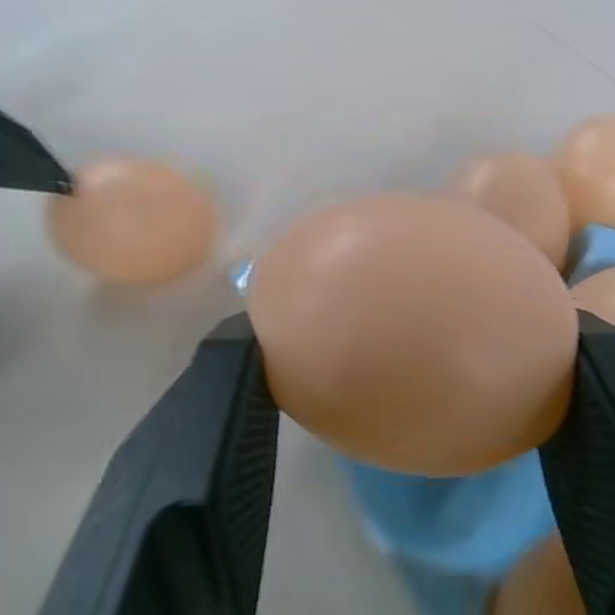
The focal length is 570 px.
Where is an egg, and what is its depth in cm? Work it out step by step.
Location: (414, 324)
Opposite edges: (253, 322), (575, 348)
Span in the image = √((575 − 253)² + (348 − 322)²) = 323 px
True span ≈ 4.4 cm
Distance from the camera = focal length × true span / span in the image = 570 × 4.4 / 323 = 7.8 cm
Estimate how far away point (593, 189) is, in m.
0.19
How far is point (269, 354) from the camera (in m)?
0.08
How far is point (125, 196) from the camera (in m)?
0.17
